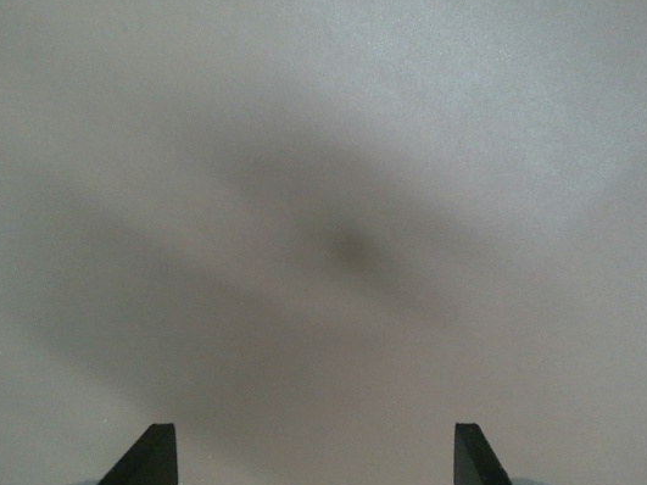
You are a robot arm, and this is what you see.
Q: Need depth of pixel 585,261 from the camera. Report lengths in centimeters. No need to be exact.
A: 31 centimeters
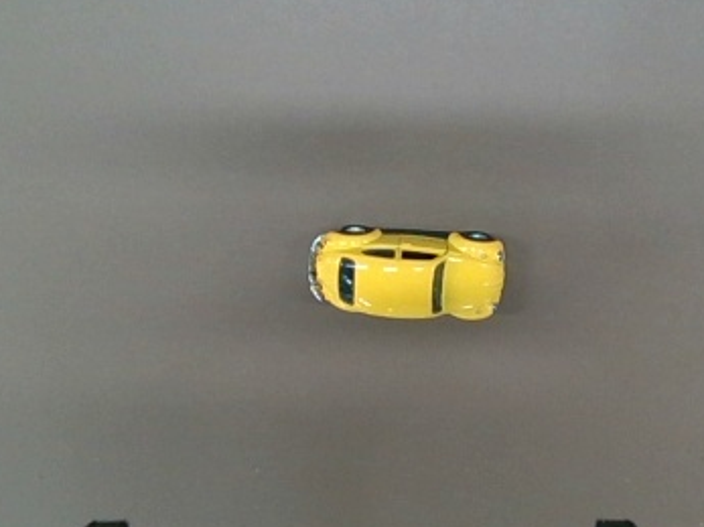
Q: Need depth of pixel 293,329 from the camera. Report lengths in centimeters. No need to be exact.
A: 47 centimeters
